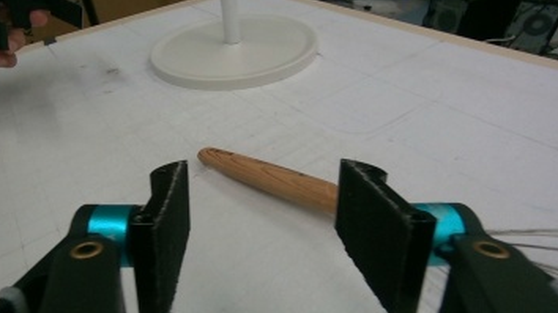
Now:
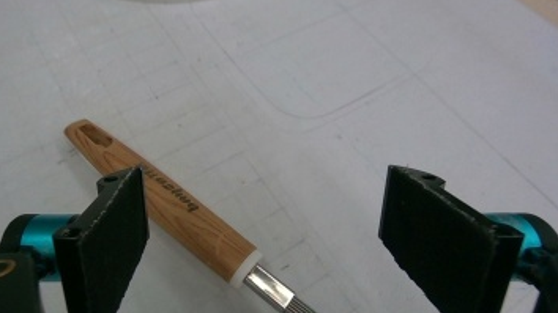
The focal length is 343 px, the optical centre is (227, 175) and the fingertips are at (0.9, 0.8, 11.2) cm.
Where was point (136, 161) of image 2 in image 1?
[253, 159]
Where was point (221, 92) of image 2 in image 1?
[296, 127]
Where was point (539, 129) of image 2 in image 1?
[545, 118]
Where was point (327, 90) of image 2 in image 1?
[372, 117]
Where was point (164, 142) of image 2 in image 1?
[265, 157]
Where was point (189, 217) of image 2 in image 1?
[303, 178]
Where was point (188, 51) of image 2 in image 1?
[266, 110]
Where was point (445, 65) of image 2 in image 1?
[455, 93]
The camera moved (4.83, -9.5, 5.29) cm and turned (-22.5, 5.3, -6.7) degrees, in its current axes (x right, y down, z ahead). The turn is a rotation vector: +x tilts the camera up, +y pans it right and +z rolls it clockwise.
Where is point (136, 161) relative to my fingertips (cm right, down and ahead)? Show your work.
Same point in image 1: (253, 159)
Lens distortion: small
Corrected for the turn = (253, 159) rotated by (22.5, -5.3, 6.7) degrees = (232, 16)
Parallax in y = 16 - 161 = -145 px
Pixels from centre = 16 - 175 = -159 px
Depth = (focal length · move down - pixels from centre · move ahead) / parallax = (343 · (-9.5) - (-159) · 5.29) / (-145) = (-3258.5 - (-841.11)) / (-145) = -2417.39 / (-145) = 16.7 cm
Right of the camera = (x - centre x) · depth / focal length = (136 - 227) · 16.7 / 343 = -4.4 cm
Down from the camera = (y - centre y) · depth / focal length = (161 - 175) · 16.7 / 343 = -0.7 cm
Offset = (right, down, depth) - fingertips = (-4.4, -0.7, 16.7) - (0.9, 0.8, 11.2) = (-5.3, -1.5, 5.5) cm
Between the fingers? no
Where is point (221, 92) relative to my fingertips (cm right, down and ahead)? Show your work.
Same point in image 1: (296, 127)
Lens distortion: small
Corrected for the turn = (296, 127) rotated by (22.5, -5.3, 6.7) degrees = (285, -16)
Parallax in y = -16 - 92 = -108 px
Pixels from centre = -16 - 175 = -191 px
Depth = (focal length · move down - pixels from centre · move ahead) / parallax = (343 · (-9.5) - (-191) · 5.29) / (-108) = (-3258.5 - (-1010.39)) / (-108) = -2248.11 / (-108) = 20.8 cm
Right of the camera = (x - centre x) · depth / focal length = (221 - 227) · 20.8 / 343 = -0.4 cm
Down from the camera = (y - centre y) · depth / focal length = (92 - 175) · 20.8 / 343 = -5.0 cm
Offset = (right, down, depth) - fingertips = (-0.4, -5.0, 20.8) - (0.9, 0.8, 11.2) = (-1.3, -5.8, 9.6) cm
Between the fingers? no
